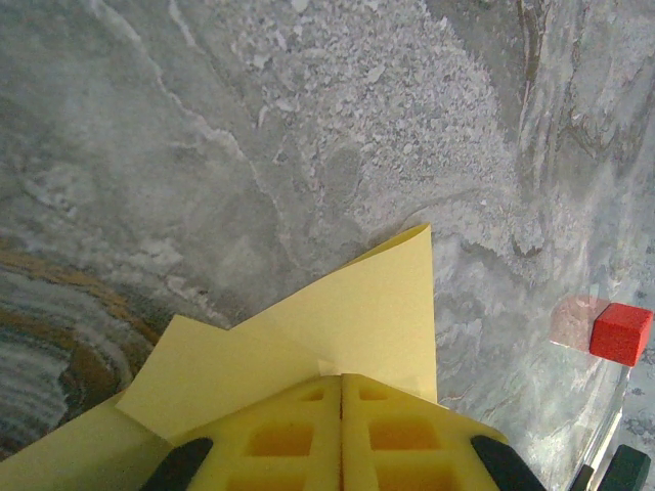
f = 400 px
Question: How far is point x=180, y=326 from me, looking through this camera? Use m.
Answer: 0.064 m

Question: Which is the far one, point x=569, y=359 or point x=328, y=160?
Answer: point x=569, y=359

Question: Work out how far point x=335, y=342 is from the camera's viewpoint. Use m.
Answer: 0.090 m

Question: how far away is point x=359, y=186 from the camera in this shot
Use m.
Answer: 0.089 m

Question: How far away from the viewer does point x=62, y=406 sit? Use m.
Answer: 0.054 m

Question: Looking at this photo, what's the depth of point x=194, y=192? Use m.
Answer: 0.062 m

